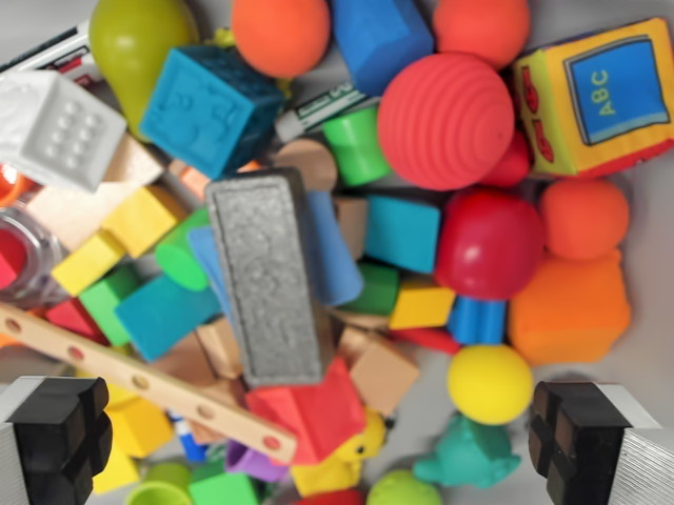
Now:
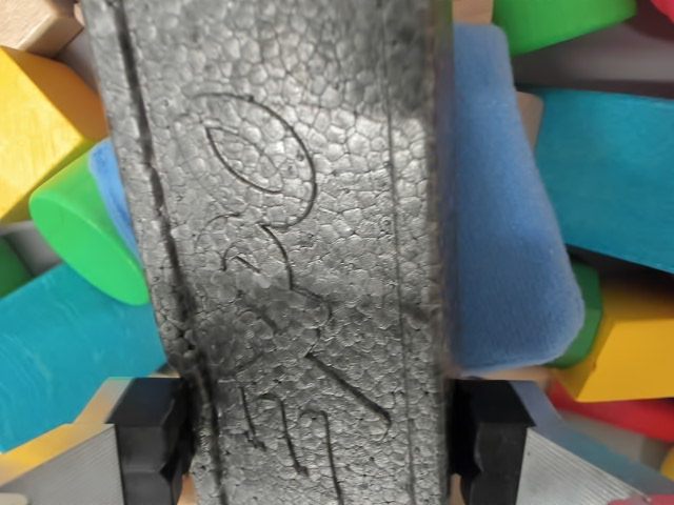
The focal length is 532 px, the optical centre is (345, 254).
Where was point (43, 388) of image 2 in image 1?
[159, 327]
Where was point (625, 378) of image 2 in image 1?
[411, 317]
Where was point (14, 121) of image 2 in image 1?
[147, 215]
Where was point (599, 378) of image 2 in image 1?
[399, 317]
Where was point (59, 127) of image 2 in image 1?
[166, 217]
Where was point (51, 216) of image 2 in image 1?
[166, 254]
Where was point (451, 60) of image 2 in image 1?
[309, 204]
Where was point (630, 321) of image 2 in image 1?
[409, 291]
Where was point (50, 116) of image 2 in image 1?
[162, 212]
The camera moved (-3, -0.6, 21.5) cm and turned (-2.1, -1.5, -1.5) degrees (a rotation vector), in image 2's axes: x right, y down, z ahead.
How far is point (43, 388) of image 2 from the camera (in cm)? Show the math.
Match in image 1: (159, 327)
Lens distortion: small
Without the rotation = (159, 327) rotated by (2.1, 1.5, 1.5) degrees = (174, 302)
Parallax in x = 174 - 43 = 131 px
Pixels from centre = 174 - 345 = -171 px
Depth = (focal length * move right - pixels from centre * move ahead) / parallax = (532 * (-3) - (-171) * 21.5) / 131 = (-1596 - (-3676.5)) / 131 = 2080.5 / 131 = 15.9 cm
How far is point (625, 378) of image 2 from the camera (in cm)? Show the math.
Match in image 1: (411, 317)
Lens distortion: small
Without the rotation = (411, 317) rotated by (2.1, 1.5, 1.5) degrees = (423, 299)
Parallax in x = 423 - 625 = -202 px
Pixels from centre = 423 - 345 = 78 px
Depth = (focal length * move right - pixels from centre * move ahead) / parallax = (532 * (-3) - 78 * 21.5) / (-202) = (-1596 - 1677) / (-202) = -3273 / (-202) = 16.2 cm
